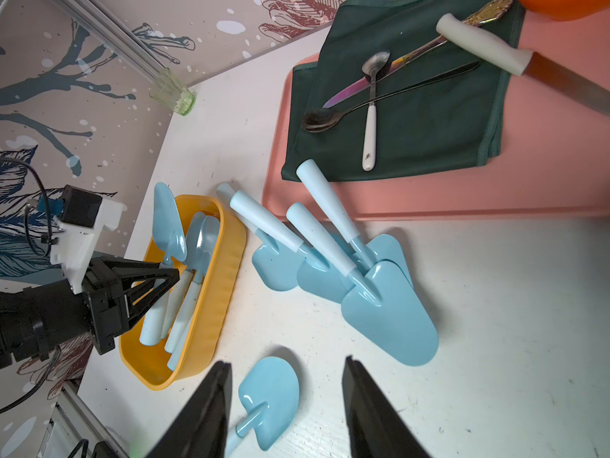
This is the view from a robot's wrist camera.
> I'm wondering how far the pink board at pixel <472, 189> is from pixel <410, 338>.
14.7 cm
> I'm wondering how far pixel <107, 331> is from pixel <116, 355>.
31.4 cm
> I'm wondering how far pixel <243, 202> is from pixel <344, 315>.
16.7 cm
